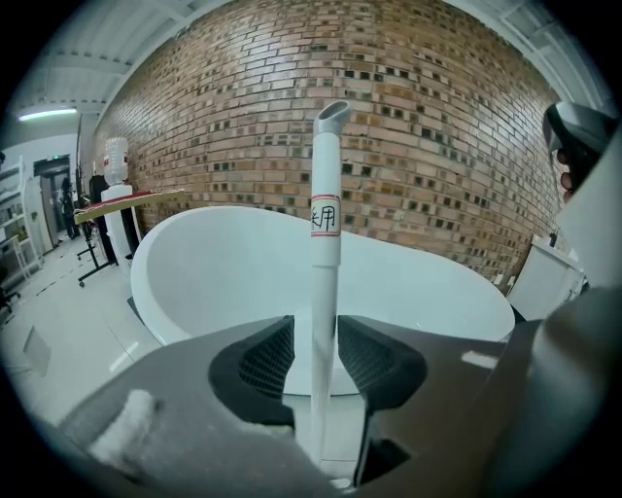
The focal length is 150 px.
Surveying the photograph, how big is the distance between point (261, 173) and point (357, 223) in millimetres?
546

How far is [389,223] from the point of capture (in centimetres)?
68.0

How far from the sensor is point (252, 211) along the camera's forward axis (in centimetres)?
62.8

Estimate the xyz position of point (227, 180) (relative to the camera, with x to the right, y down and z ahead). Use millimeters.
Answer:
(-485, -377, 721)

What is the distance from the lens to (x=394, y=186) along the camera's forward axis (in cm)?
60.9

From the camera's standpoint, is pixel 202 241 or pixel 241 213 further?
pixel 241 213

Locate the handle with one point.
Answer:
(326,253)

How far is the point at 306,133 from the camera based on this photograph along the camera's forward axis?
1.895ft

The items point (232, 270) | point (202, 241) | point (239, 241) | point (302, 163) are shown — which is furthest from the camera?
point (302, 163)

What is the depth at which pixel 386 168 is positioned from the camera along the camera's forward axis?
0.585 meters

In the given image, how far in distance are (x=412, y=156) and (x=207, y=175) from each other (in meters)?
1.115

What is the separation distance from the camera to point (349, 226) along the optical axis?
0.721 metres

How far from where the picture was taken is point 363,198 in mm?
657

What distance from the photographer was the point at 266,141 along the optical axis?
2.012ft

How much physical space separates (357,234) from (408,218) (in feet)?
0.909

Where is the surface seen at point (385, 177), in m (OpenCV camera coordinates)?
(0.330, -0.321, 0.601)

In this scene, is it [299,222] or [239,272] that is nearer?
[239,272]

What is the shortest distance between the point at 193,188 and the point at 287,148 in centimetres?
68.5
